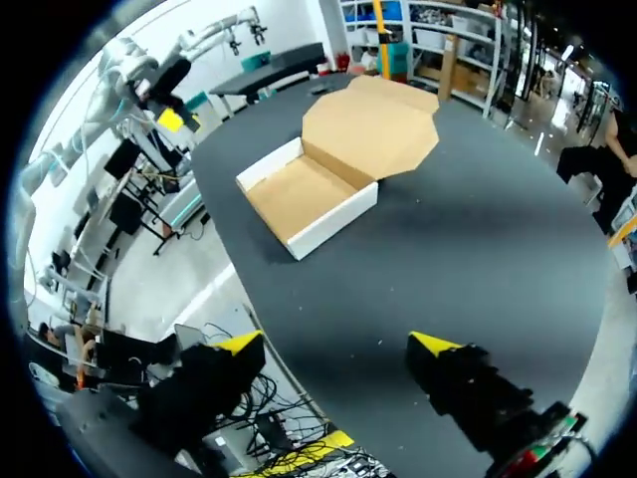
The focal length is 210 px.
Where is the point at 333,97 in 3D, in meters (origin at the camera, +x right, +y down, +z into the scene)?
(0.002, -0.304, 0.317)

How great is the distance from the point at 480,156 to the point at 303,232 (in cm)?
38.3

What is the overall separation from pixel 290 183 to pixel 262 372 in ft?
2.832

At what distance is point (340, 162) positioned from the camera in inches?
11.85

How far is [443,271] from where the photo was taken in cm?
23.6

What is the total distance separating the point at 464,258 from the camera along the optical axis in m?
0.237

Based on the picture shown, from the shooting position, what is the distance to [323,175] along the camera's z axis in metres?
0.339

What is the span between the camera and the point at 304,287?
10.31 inches

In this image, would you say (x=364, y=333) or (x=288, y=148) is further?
(x=288, y=148)

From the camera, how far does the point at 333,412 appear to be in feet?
0.620

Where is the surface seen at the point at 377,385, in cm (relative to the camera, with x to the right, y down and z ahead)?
(4.9, 14.4, 19.5)

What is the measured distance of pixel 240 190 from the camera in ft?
1.230

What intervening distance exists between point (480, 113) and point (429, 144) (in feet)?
8.702

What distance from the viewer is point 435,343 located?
0.272ft

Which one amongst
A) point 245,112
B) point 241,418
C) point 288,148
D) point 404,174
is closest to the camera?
point 404,174

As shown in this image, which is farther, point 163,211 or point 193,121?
point 163,211

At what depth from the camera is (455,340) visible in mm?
198

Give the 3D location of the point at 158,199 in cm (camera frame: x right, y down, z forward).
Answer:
(-228.6, -73.3, 195.2)

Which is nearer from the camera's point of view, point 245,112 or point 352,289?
point 352,289

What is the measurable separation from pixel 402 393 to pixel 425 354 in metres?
0.153

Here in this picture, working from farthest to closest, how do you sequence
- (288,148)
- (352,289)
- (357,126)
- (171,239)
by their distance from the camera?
(171,239) > (288,148) > (357,126) > (352,289)

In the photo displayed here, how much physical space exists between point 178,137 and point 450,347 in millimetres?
3333

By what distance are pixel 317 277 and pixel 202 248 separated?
1.474 metres
